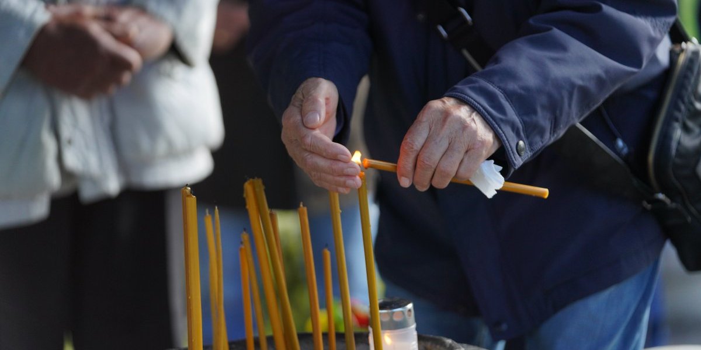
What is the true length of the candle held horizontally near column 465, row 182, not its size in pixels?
close to 22 cm
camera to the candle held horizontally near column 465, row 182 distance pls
146 cm from the camera.
